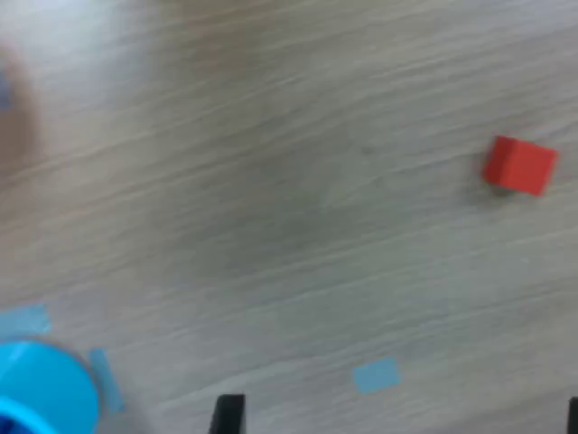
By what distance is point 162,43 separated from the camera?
29.2 cm

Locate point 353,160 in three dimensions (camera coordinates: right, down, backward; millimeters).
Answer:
(37, -33, -315)

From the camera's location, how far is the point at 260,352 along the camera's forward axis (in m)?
0.340

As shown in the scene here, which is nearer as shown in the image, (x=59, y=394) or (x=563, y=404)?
(x=59, y=394)

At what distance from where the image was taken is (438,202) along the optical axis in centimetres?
32.5

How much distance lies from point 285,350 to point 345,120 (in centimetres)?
14.4

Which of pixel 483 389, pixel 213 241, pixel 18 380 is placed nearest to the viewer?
pixel 18 380

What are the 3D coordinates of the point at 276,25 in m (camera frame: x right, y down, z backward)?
(-0.006, -0.102, -0.295)

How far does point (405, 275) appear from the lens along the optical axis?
335 millimetres

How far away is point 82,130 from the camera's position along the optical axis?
30.0cm

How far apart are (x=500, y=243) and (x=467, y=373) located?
0.087m

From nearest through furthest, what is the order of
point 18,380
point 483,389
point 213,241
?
point 18,380 < point 213,241 < point 483,389

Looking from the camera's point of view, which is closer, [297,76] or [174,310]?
[297,76]

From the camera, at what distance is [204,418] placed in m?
0.348

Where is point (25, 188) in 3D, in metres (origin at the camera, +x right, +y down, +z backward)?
(-0.144, -0.017, -0.305)

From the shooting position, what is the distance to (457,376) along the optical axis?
355mm

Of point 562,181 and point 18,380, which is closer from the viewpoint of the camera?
point 18,380

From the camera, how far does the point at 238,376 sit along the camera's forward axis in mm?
342

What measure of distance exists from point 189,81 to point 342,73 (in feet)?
0.274

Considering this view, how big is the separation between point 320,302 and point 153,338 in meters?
0.102

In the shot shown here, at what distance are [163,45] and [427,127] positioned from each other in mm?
152

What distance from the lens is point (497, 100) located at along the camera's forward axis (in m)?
0.313

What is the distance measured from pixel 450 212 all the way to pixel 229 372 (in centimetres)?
16.5
